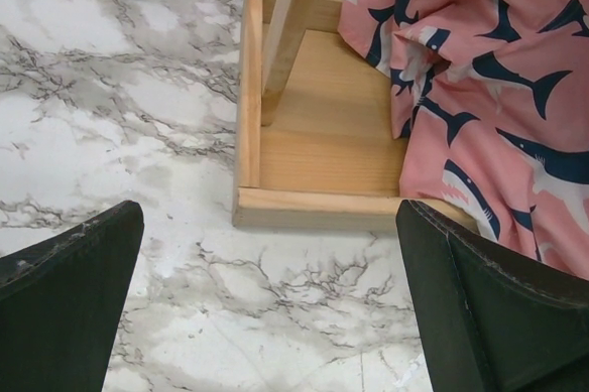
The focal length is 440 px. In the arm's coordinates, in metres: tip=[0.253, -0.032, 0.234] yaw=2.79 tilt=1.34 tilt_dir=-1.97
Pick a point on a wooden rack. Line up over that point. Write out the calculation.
Wooden rack: pixel (315, 140)
Where the gripper would land: (223, 303)
Error right in the image ≈ 0.078 m
Error up in the image ≈ 0.151 m
Image right, in the arm's axes = (cos(yaw), sin(yaw)) = (cos(2.79), sin(2.79)) = (-0.939, 0.344)
Image up, in the arm's axes = (-sin(yaw), cos(yaw)) = (-0.344, -0.939)
Move = error right × image right + error up × image up = 0.078 × (-0.939, 0.344) + 0.151 × (-0.344, -0.939) = (-0.125, -0.115) m
Goal = tip + move = (0.253, -0.032) + (-0.125, -0.115) = (0.128, -0.147) m
Length of the move = √((-0.125)² + (-0.115)²) = 0.170 m
Lined up to begin with (within 0.02 m)? 0.170 ≥ 0.02, so no
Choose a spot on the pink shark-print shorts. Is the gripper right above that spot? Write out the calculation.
Pink shark-print shorts: pixel (568, 90)
Where the gripper would land: (223, 303)
Error right in the image ≈ 0.275 m
Error up in the image ≈ 0.165 m
Image right, in the arm's axes = (cos(yaw), sin(yaw)) = (cos(2.79), sin(2.79)) = (-0.939, 0.344)
Image up, in the arm's axes = (-sin(yaw), cos(yaw)) = (-0.344, -0.939)
Move = error right × image right + error up × image up = 0.275 × (-0.939, 0.344) + 0.165 × (-0.344, -0.939) = (-0.315, -0.060) m
Goal = tip + move = (0.253, -0.032) + (-0.315, -0.060) = (-0.062, -0.092) m
Length of the move = √((-0.315)² + (-0.060)²) = 0.321 m
Lined up (within 0.02 m)? 0.321 ≥ 0.02, so no
